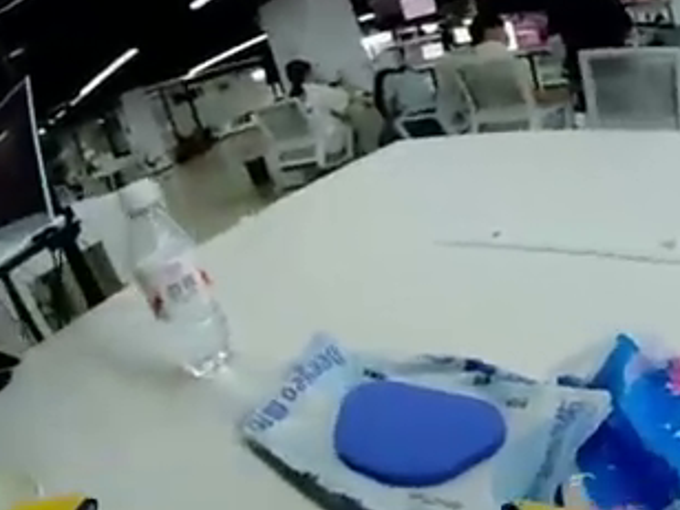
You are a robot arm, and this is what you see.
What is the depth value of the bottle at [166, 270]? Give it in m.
0.370 m.

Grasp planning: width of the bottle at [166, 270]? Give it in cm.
5.1 cm.

